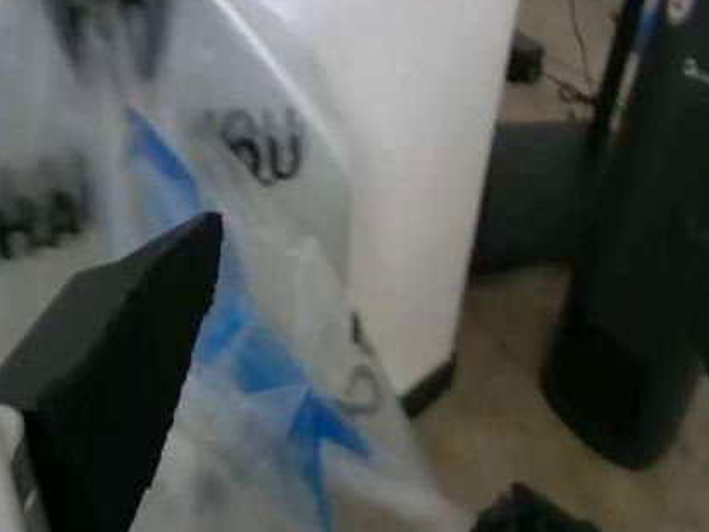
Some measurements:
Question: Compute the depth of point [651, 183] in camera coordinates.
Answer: About 71.3 cm.

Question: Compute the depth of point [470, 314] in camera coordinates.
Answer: About 104.7 cm.

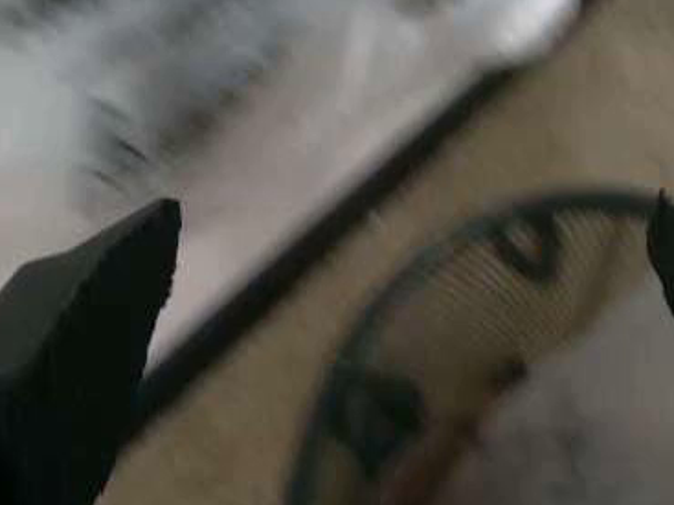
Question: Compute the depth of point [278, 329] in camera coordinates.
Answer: About 48.3 cm.

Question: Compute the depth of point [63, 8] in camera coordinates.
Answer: About 21.5 cm.

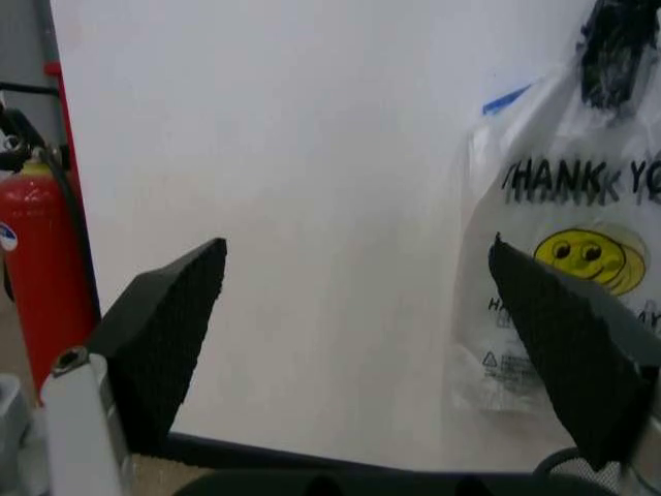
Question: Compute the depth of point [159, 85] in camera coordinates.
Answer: About 50.0 cm.

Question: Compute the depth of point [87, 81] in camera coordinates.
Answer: About 51.3 cm.

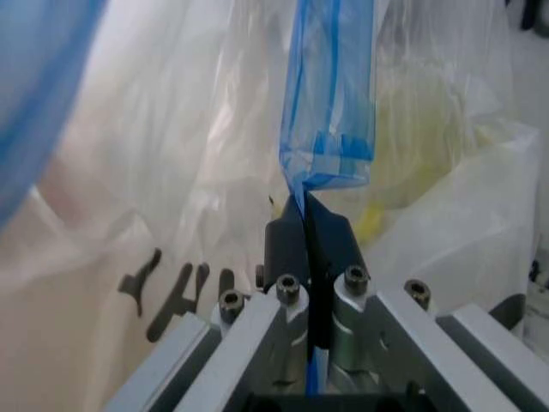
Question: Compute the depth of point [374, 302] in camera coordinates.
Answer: About 7.8 cm.

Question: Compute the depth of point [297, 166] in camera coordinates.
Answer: About 12.7 cm.

